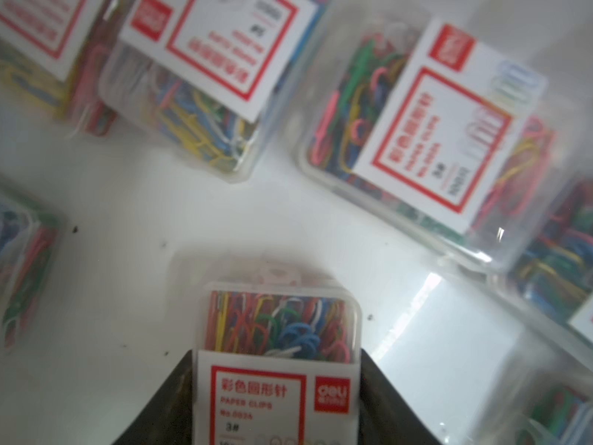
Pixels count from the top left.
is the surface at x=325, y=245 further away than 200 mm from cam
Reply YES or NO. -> NO.
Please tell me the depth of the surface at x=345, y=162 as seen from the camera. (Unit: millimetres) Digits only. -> 73
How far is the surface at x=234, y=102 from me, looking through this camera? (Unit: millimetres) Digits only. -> 70
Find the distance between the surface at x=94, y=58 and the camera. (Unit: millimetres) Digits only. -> 71
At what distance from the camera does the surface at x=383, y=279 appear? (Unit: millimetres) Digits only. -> 96
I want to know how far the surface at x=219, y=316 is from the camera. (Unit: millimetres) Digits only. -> 74
